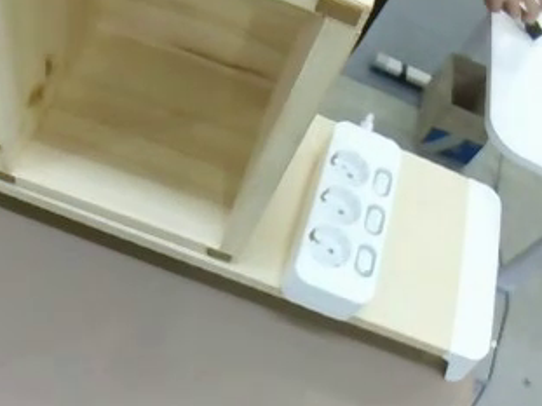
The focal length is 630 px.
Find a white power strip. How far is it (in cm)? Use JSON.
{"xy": [331, 276], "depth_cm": 49.0}
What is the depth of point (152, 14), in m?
0.535
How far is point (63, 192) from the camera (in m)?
0.490
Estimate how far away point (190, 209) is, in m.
0.511
